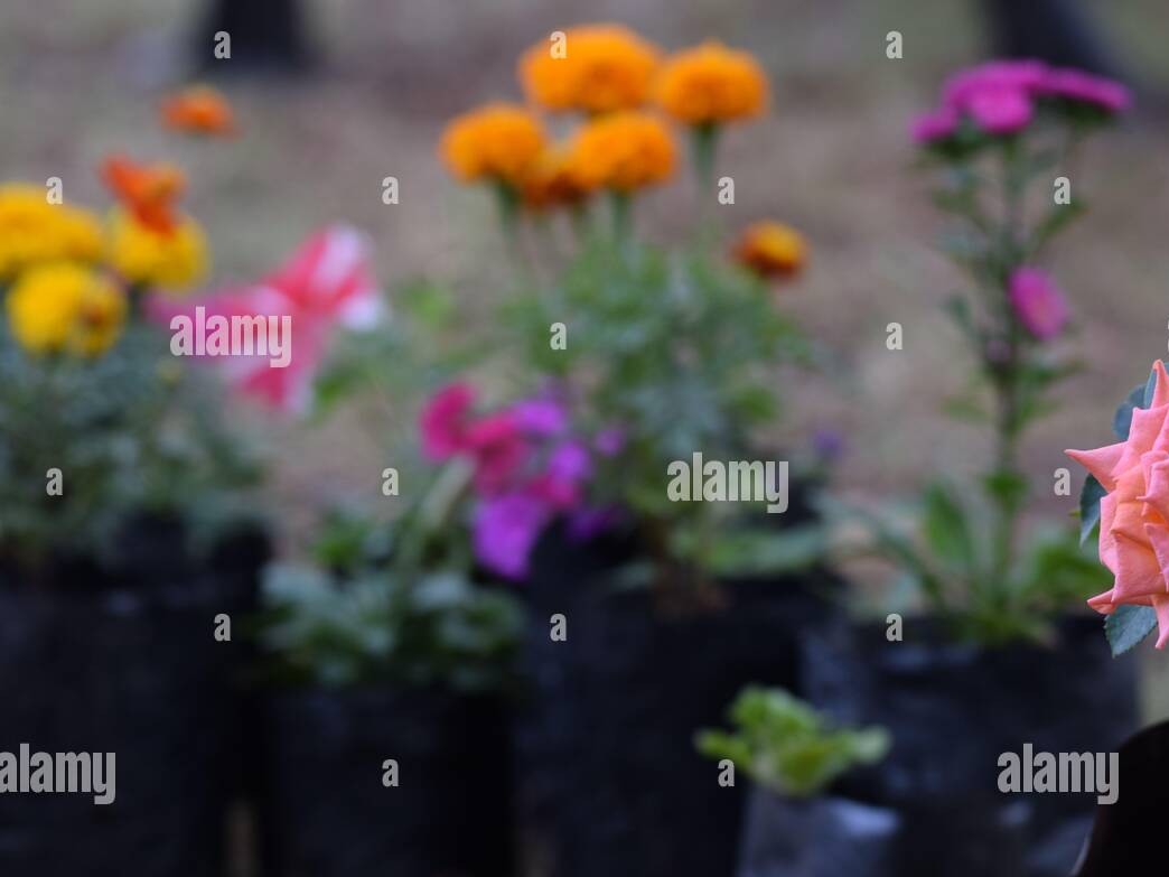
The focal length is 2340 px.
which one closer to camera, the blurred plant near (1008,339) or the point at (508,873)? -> That would be the blurred plant near (1008,339).
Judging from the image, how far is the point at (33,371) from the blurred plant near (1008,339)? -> About 48.2 cm, straight-line.
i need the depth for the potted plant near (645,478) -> Roughly 113.7 cm.
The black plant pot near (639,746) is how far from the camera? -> The depth is 112.7 cm.
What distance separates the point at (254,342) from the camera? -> About 123.5 cm.
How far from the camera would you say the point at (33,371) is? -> It's about 115.8 cm away.
